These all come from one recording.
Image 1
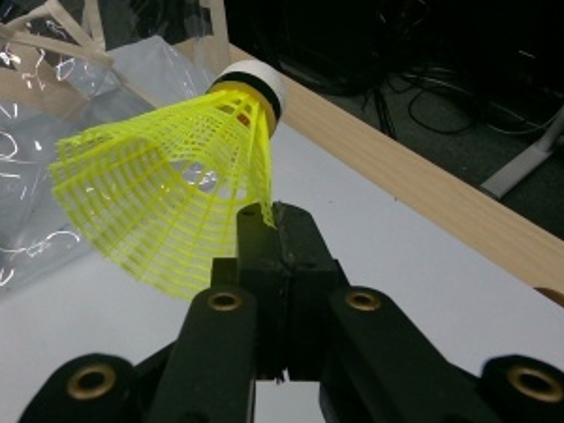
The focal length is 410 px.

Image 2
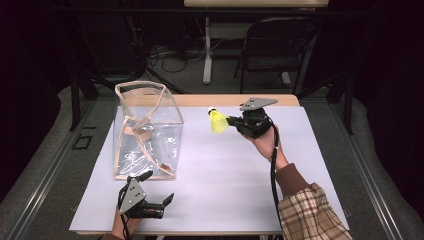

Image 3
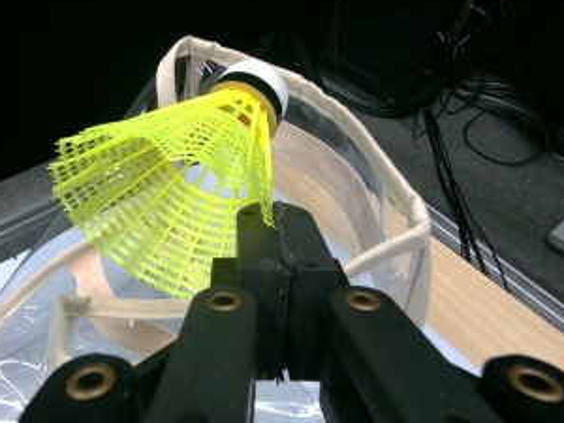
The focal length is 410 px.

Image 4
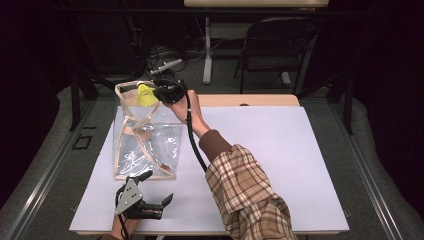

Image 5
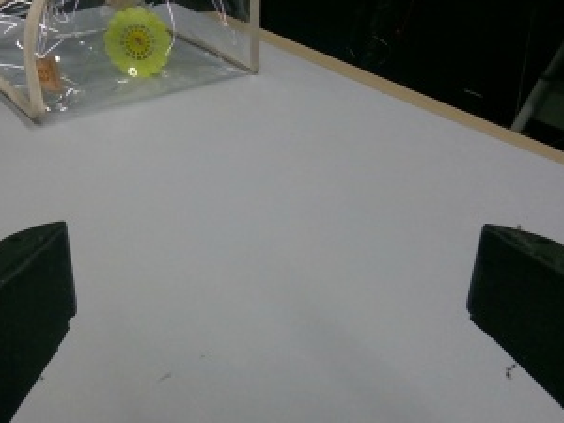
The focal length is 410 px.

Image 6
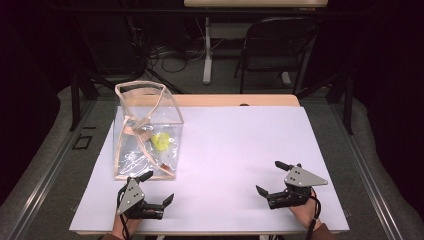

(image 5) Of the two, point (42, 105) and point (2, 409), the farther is point (42, 105).
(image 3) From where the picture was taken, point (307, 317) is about 81 mm away.
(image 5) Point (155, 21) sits 400 mm from the camera.
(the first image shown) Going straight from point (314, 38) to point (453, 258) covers 1502 mm.
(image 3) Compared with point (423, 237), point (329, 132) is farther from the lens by 77 mm.
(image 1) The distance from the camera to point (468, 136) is 1573 mm.
